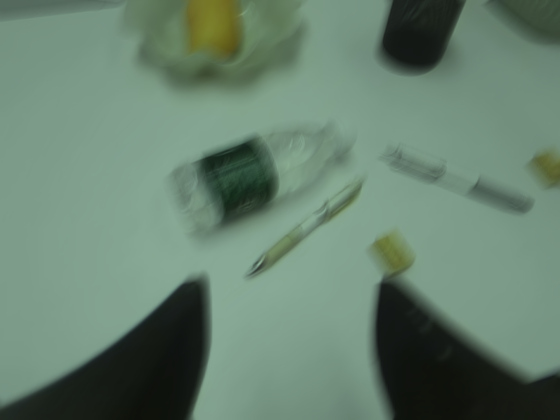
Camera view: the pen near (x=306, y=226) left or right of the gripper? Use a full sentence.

With the gripper as reference, the pen near (x=306, y=226) sits to the right.

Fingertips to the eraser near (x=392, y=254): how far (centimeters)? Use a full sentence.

The distance separating the eraser near (x=392, y=254) from the fingertips is 27.0 cm.

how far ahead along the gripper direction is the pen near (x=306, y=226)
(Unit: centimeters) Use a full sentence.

The pen near (x=306, y=226) lies ahead of the gripper tips, along the gripper axis, by 25.3 cm.

